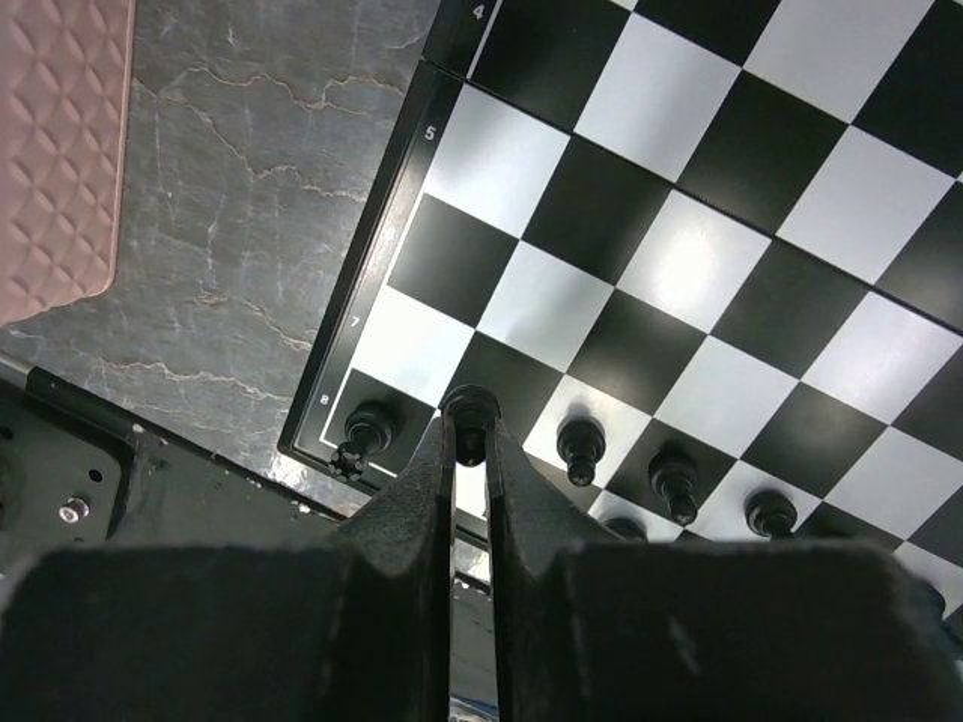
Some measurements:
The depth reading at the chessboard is 16.5 cm.
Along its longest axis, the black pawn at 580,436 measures 2.2 cm.
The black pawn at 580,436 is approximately 1.5 cm in width.
